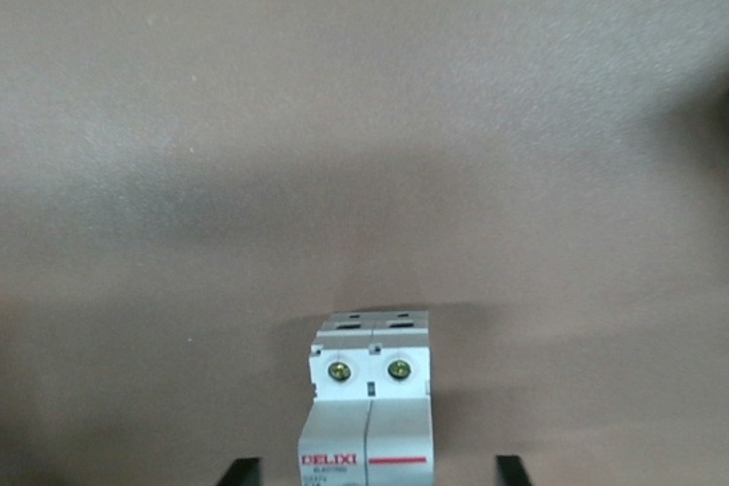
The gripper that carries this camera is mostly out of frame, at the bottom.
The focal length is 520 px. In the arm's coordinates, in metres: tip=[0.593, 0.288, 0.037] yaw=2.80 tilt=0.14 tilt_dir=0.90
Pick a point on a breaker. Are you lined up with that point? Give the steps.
Breaker: at (369, 451)
Going straight down, the gripper lands at: (377, 475)
Offset right in the picture ≈ 0.001 m
Offset up in the picture ≈ 0.024 m
Picture right, in the arm's axes = (cos(yaw), sin(yaw)) = (cos(2.80), sin(2.80)) = (-0.942, 0.335)
Picture up, in the arm's axes = (-sin(yaw), cos(yaw)) = (-0.335, -0.942)
Move = offset right × picture right + offset up × picture up = 0.001 × (-0.942, 0.335) + 0.024 × (-0.335, -0.942) = (-0.009, -0.022) m
New position = tip + move = (0.593, 0.288) + (-0.009, -0.022) = (0.584, 0.266) m
Distance to move = √((-0.009)² + (-0.022)²) = 0.024 m
Lined up (within 0.02 m)? 0.024 ≥ 0.02, so no
